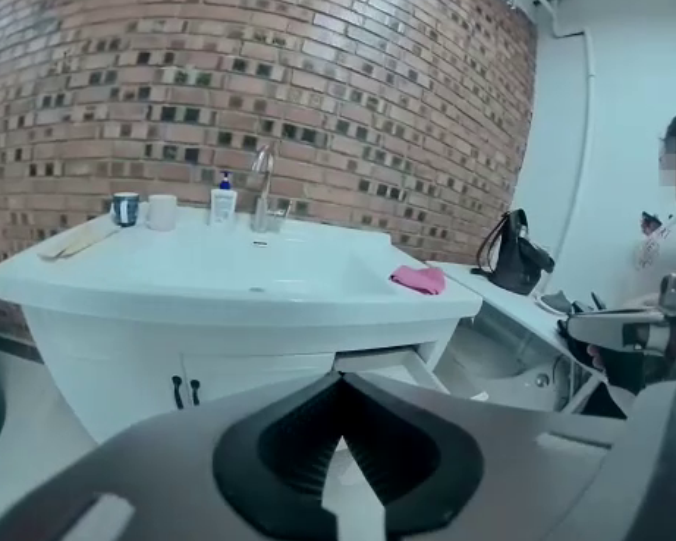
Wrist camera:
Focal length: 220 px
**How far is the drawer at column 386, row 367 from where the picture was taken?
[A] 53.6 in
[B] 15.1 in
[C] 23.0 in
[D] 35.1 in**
C

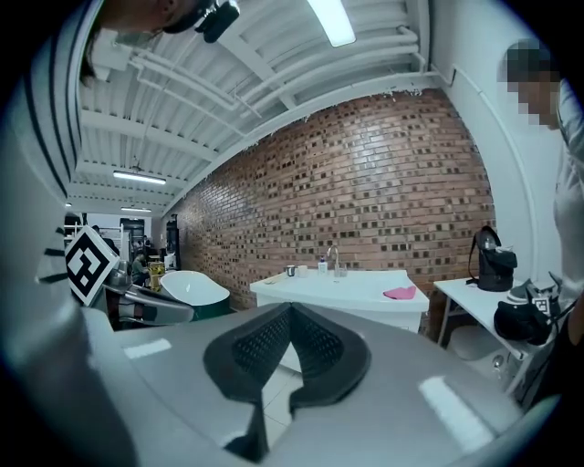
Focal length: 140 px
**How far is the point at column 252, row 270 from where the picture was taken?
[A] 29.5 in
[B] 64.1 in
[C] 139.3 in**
B

